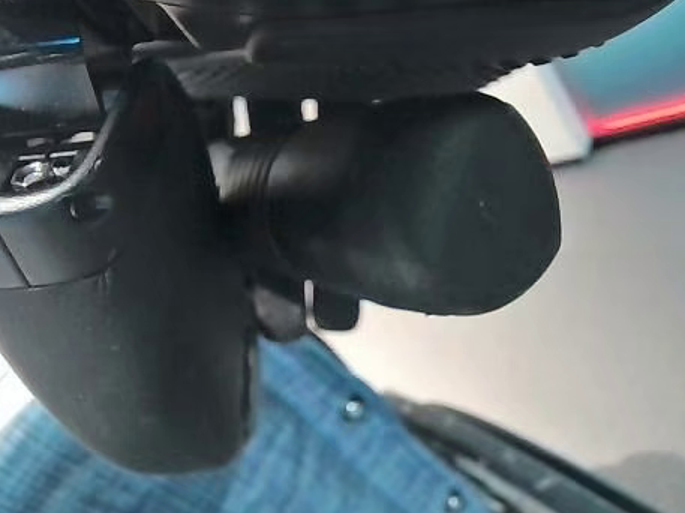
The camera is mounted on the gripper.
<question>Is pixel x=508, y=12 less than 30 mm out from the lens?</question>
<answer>No</answer>
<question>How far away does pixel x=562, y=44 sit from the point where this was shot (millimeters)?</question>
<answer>68 mm</answer>
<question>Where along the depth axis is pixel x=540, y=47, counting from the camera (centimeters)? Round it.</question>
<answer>7 cm</answer>
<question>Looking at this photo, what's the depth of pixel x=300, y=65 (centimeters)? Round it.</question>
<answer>7 cm</answer>
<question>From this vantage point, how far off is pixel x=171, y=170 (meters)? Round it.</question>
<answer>0.07 m</answer>
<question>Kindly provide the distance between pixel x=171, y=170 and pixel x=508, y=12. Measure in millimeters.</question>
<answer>52 mm</answer>
